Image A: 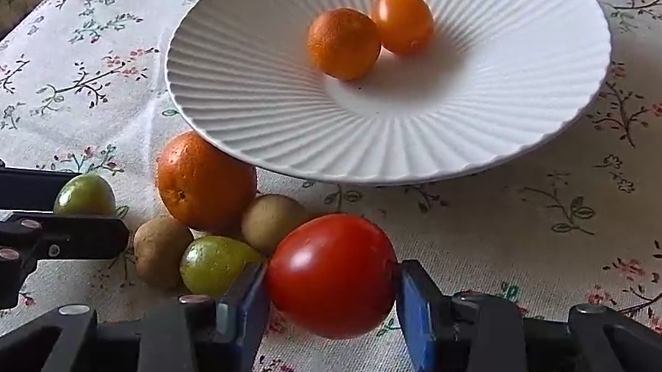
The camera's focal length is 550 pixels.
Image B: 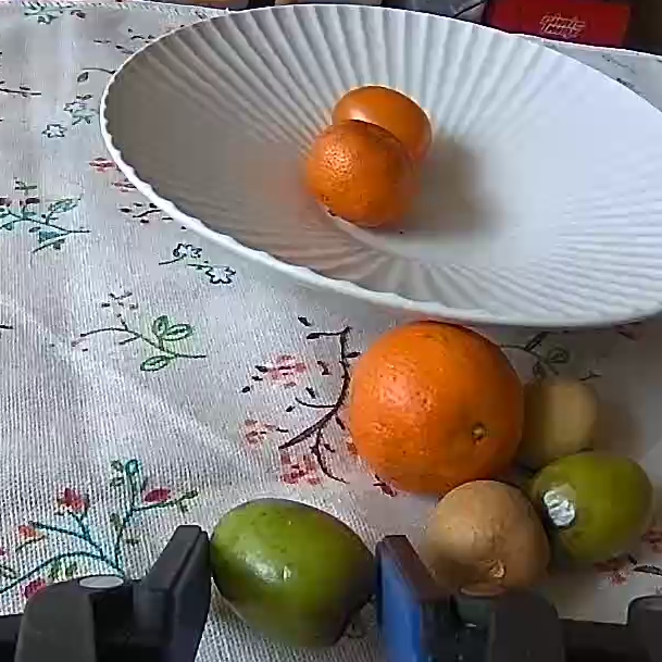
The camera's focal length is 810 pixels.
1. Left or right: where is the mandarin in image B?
right
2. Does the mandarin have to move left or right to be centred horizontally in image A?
right
